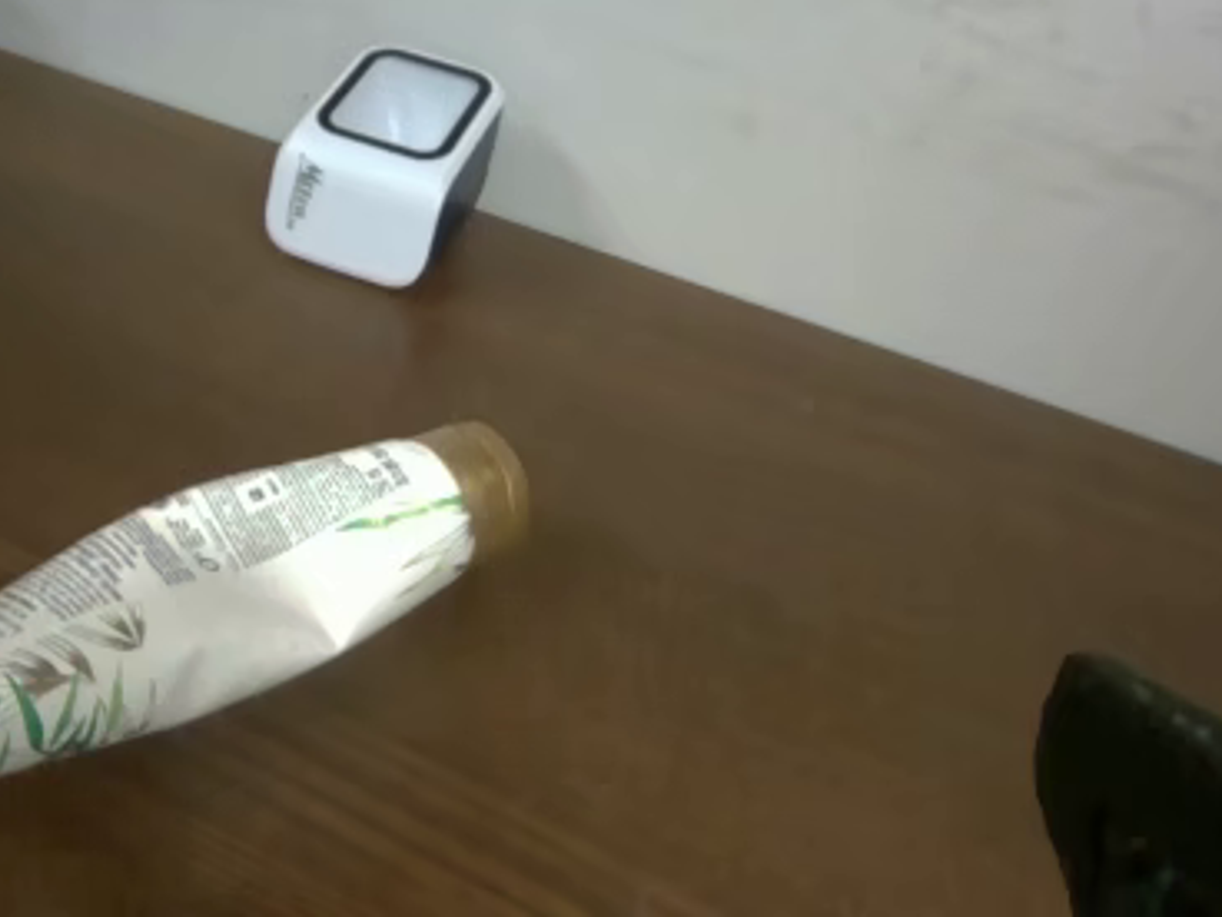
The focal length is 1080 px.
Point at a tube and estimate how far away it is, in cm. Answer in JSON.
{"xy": [263, 569], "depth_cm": 30.3}
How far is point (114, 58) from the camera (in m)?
0.73
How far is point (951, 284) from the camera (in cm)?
59.1
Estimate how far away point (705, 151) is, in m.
0.61
